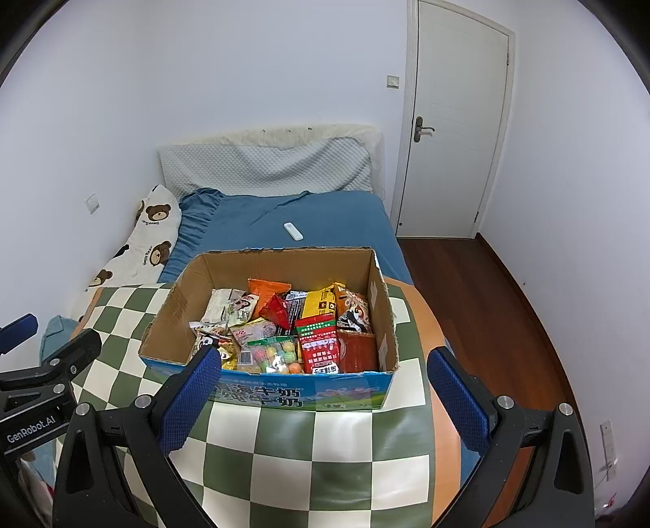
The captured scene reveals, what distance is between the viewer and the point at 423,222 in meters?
1.951

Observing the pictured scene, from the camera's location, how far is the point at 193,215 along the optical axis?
55.47 inches

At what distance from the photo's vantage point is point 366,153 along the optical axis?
146.5 cm

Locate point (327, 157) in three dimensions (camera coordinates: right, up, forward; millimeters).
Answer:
(23, 766, 1494)

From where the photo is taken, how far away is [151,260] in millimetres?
1078

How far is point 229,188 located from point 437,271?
5.253ft

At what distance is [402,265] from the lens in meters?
1.085

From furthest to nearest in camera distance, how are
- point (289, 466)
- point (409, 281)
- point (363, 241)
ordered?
point (363, 241)
point (409, 281)
point (289, 466)

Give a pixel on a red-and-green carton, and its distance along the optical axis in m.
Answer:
(319,344), 0.359 m

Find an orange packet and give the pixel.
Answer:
(266,290)

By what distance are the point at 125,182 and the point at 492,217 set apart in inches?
107.35

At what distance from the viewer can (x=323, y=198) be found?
153.8 cm

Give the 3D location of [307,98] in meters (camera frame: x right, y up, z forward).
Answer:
(-0.103, 1.121, 1.300)

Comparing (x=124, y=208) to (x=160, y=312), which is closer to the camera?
(x=160, y=312)

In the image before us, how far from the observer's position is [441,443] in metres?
0.255

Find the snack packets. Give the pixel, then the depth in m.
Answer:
(284,324), 0.390 m

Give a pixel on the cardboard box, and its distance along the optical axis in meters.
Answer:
[284,391], 0.274 meters

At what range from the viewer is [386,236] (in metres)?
1.246

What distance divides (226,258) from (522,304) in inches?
77.94

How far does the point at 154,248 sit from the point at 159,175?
2.411ft

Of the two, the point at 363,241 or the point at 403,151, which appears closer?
the point at 363,241
